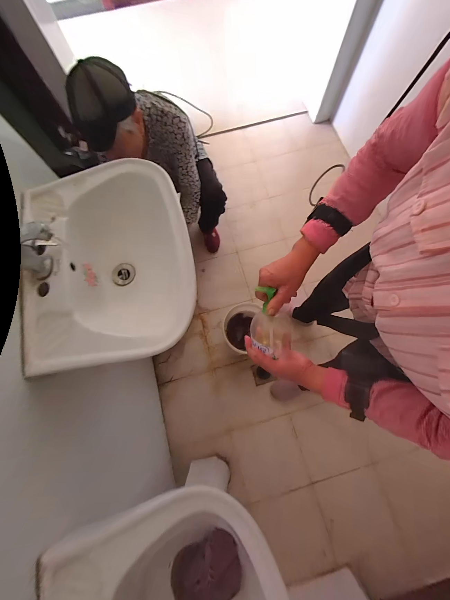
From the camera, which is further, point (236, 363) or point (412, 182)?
point (236, 363)

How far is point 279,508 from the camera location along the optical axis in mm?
1032

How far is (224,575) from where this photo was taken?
410 mm

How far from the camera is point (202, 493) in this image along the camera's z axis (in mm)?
411

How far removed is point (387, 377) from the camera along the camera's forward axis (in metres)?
0.37

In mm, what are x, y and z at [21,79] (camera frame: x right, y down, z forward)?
(-926, -1001, 1030)

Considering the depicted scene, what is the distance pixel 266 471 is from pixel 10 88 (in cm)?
211.1

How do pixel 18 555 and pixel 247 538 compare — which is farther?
pixel 18 555

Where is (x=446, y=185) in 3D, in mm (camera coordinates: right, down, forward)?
(189, -98, 194)

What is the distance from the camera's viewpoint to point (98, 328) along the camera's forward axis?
1.535 ft

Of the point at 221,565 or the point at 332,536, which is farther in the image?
the point at 332,536

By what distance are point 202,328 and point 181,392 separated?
0.34 metres

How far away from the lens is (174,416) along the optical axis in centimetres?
113.1

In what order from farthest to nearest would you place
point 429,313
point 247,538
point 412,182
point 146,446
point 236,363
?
1. point 236,363
2. point 146,446
3. point 247,538
4. point 412,182
5. point 429,313

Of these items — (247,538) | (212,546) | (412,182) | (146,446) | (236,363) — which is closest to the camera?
(412,182)

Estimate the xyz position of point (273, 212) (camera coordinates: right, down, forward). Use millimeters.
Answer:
(319, -570, 1479)

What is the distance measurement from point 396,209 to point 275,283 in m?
0.19

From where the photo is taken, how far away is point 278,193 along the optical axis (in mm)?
1518

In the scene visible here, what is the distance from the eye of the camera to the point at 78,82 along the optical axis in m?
0.53

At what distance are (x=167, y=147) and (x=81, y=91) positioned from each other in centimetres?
31.2

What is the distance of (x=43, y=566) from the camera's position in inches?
14.69

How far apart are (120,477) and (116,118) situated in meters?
1.22
